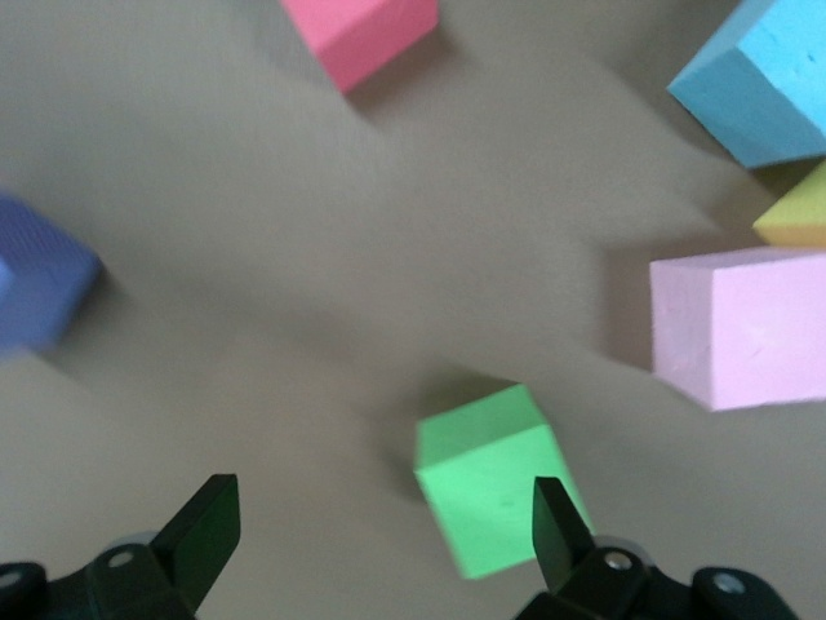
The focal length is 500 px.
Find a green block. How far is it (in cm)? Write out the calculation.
Position in the image: (485, 448)
Endpoints: (465, 406), (528, 560)
Apparent size = √((528 - 465)² + (560 - 406)²) = 166 px
Actual size ≈ 7.9 cm
Depth = focal length · actual size / apparent size = 500 · 7.9 / 166 = 23.8 cm
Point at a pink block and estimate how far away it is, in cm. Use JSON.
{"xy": [738, 315], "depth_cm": 20.9}
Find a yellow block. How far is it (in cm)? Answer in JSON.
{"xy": [793, 222], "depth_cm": 23.2}
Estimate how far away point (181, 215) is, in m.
0.266
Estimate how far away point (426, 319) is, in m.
0.271
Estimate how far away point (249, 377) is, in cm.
28.0
